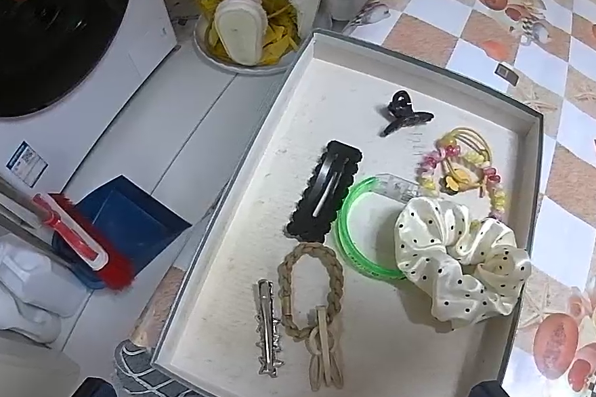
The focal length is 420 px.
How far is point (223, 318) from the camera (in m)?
0.285
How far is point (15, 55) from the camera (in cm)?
58.4
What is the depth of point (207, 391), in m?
0.247
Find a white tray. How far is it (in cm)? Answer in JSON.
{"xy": [412, 372], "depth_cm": 27.2}
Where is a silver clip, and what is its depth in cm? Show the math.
Location: (269, 326)
Edge pixels: (267, 280), (271, 376)
Size in pixels = sqrt((271 - 267)^2 + (376 - 280)^2) = 96 px
True size: about 6.4 cm
Depth = focal length * true size / size in pixels = 420 * 6.4 / 96 = 28.0 cm
